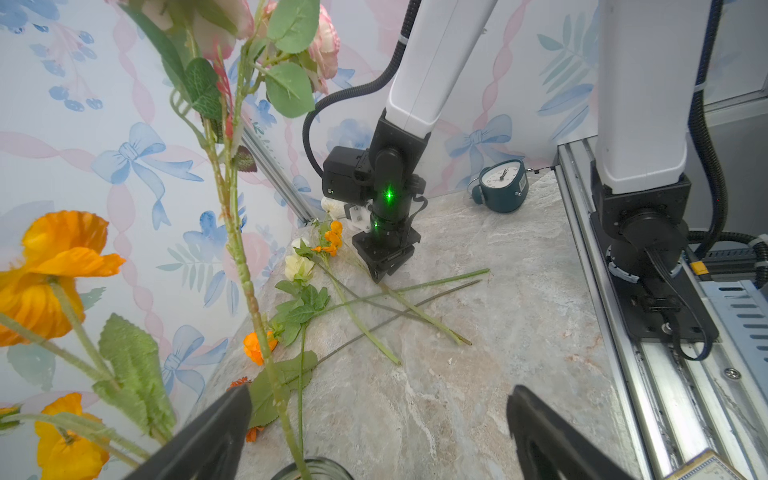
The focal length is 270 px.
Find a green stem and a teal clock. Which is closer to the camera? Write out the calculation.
Green stem: pixel (60, 294), depth ~ 14.8 cm
Teal clock: pixel (500, 191), depth ~ 49.1 cm
Depths: 14.8 < 49.1
Closer to the camera: green stem
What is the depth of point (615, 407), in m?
0.279
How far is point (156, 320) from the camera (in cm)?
53.9
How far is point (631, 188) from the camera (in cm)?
26.1
